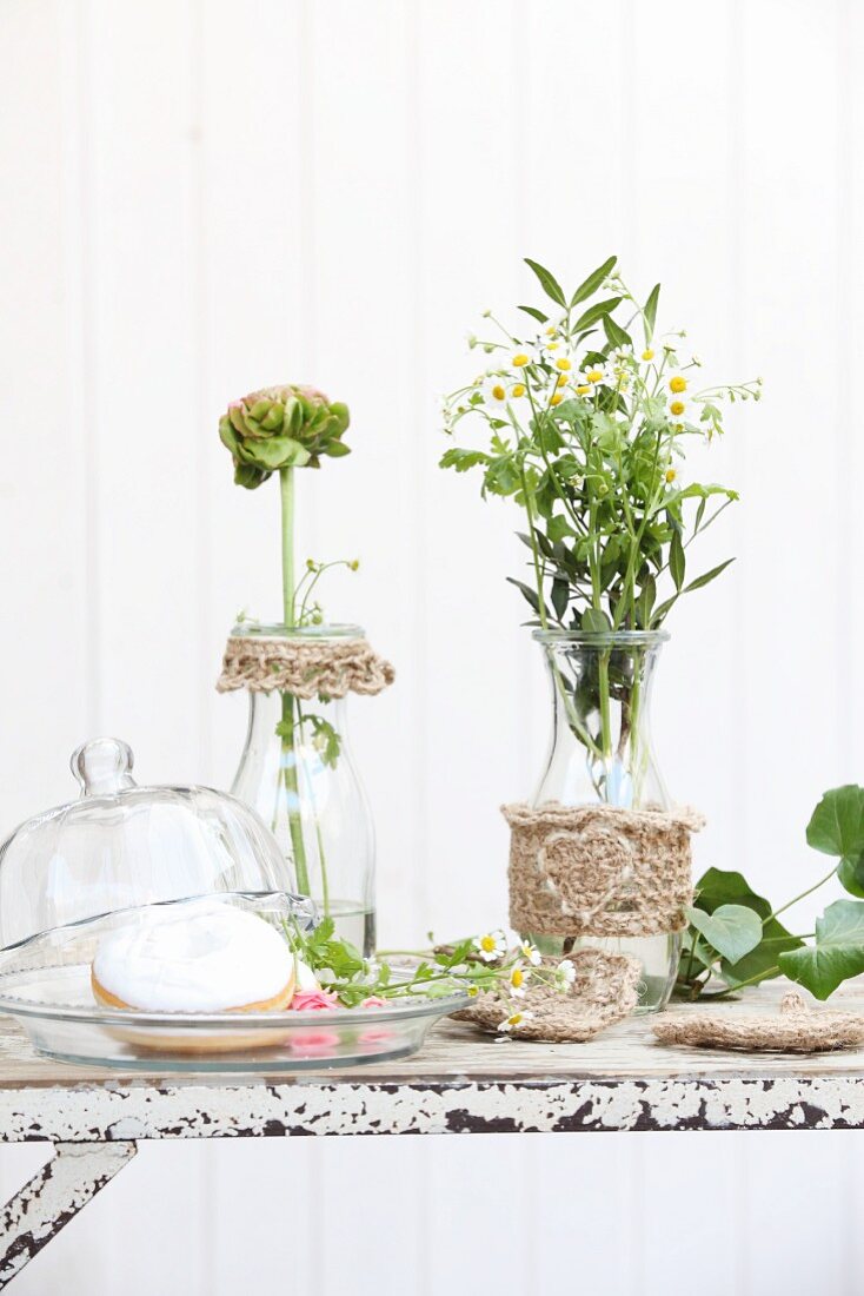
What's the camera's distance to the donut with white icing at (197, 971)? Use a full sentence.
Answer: The camera is separated from the donut with white icing at (197, 971) by 1.21 m.
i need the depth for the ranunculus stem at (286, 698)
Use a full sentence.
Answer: The ranunculus stem at (286, 698) lies at roughly 1.48 m from the camera.
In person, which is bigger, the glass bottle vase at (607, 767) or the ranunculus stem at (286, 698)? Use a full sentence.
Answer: Comparing the glass bottle vase at (607, 767) and the ranunculus stem at (286, 698), the one that measures more along its longest axis is the ranunculus stem.
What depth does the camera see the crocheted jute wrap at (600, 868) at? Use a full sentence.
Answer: From the viewpoint of this photo, the crocheted jute wrap at (600, 868) is 1.39 m away.
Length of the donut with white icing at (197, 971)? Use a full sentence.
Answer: The longest side of the donut with white icing at (197, 971) is approximately 0.11 m.
